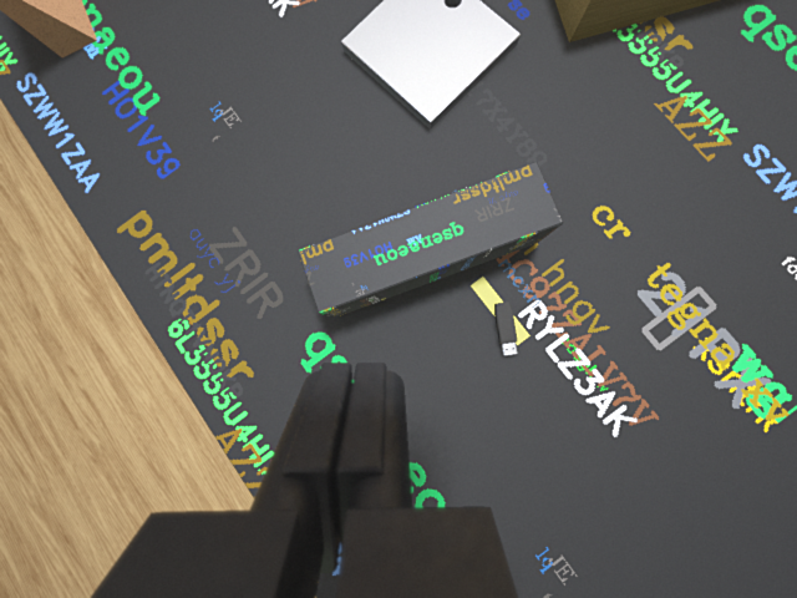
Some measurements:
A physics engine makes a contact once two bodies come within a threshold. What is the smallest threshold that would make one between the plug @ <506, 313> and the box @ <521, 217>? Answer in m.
0.03 metres
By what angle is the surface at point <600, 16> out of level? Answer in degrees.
90°
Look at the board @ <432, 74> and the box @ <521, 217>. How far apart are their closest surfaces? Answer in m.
0.06 metres
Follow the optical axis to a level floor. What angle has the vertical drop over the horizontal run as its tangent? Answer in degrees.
83°
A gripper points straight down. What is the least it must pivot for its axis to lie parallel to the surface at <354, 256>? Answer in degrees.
90°
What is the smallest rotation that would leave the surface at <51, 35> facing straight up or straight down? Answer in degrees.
90°
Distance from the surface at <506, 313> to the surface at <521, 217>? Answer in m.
0.06 metres
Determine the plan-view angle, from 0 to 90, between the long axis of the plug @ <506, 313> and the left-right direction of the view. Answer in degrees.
83°
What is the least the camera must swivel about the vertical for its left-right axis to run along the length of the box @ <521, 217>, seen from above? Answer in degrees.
20°
